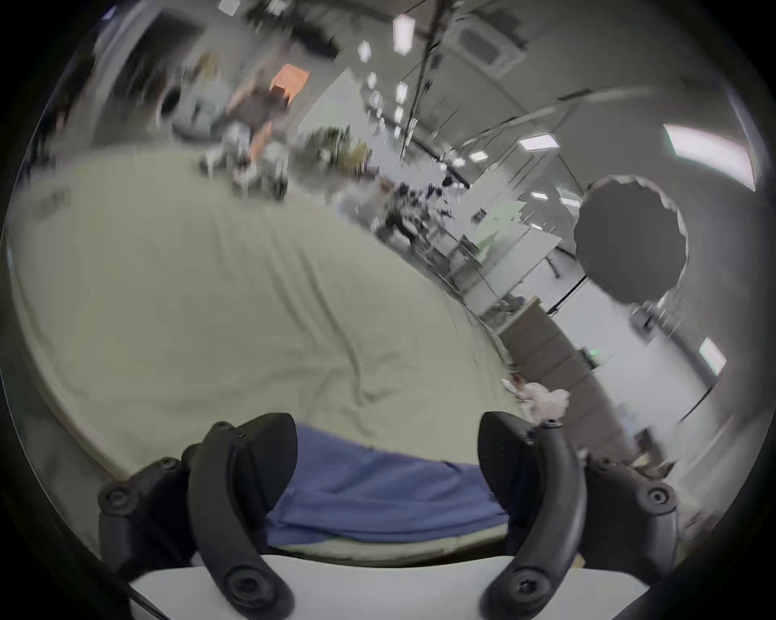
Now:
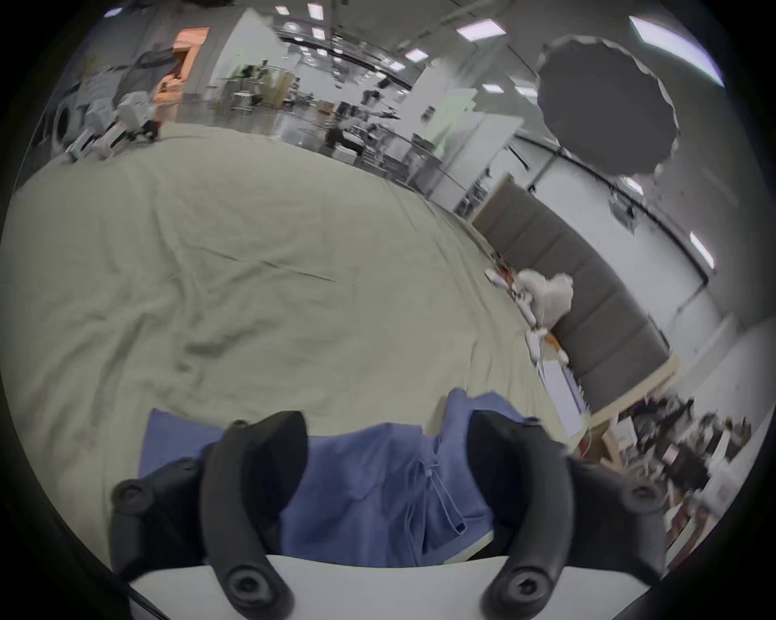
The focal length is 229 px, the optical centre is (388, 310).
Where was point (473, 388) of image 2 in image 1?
hidden
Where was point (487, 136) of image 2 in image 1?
[527, 250]
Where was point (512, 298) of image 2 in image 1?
[518, 402]
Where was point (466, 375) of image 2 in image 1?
hidden
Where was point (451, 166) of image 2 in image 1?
[490, 271]
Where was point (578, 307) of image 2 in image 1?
[570, 415]
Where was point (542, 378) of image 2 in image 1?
hidden
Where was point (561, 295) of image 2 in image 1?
[557, 405]
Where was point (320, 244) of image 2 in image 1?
[415, 344]
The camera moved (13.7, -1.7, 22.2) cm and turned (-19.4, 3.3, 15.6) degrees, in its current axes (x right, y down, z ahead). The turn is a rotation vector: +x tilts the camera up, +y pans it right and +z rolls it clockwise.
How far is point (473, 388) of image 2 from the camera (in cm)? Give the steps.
In image 1: hidden, so can't triangulate
Depth by eye: about 31.1 cm
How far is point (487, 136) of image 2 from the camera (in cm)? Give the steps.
In image 1: (527, 250)
Lens distortion: too large to triangulate
Depth by eye: about 228.7 cm
